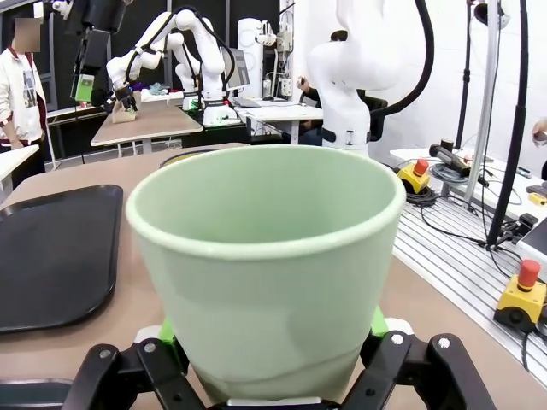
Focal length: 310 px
Operator: Determine whether the spot at pixel (x=257, y=39) is positioned farther from the camera than the spot at pixel (x=409, y=99). (yes/no)
Robot: Yes.
Operator: Estimate the distance from the camera to the spot at pixel (x=28, y=264).
Robot: 29.6 centimetres.
Operator: Please estimate how far the spot at pixel (x=468, y=159) lies from the spot at pixel (x=28, y=264).
Robot: 115.5 centimetres.
Operator: If I drew a straight line from the spot at pixel (x=257, y=39) to the spot at pixel (x=506, y=44), how long would it be?
Robot: 216.8 centimetres.
Operator: Tell me which of the spot at pixel (x=506, y=44) and the spot at pixel (x=422, y=377) sits nearer to the lens.
Robot: The spot at pixel (x=422, y=377).
